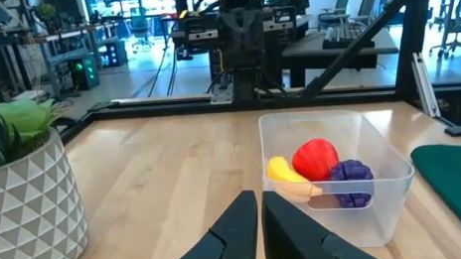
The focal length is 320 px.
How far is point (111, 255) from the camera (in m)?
0.344
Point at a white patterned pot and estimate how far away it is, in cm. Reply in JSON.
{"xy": [0, 221], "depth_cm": 27.1}
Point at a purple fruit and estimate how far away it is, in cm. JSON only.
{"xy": [351, 170], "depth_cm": 36.9}
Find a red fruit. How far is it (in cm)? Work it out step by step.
Location: (315, 158)
Edges: (299, 148), (331, 168)
Span in pixels = √((331 − 299)² + (168 − 148)²) = 38 px
Physical span ≈ 5.0 cm
Depth = focal length × physical span ÷ span in pixels = 320 × 5.0 ÷ 38 = 42.1 cm
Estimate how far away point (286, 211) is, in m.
0.088
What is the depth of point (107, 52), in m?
4.542
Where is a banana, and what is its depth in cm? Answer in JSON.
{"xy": [295, 189], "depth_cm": 29.9}
